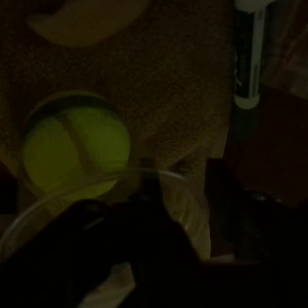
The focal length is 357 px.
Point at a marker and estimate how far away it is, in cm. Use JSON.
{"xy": [249, 55], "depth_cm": 21.4}
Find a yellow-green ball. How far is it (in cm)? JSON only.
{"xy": [77, 147], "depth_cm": 19.2}
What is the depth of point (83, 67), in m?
0.213
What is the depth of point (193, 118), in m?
0.256
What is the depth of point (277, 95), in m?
0.263
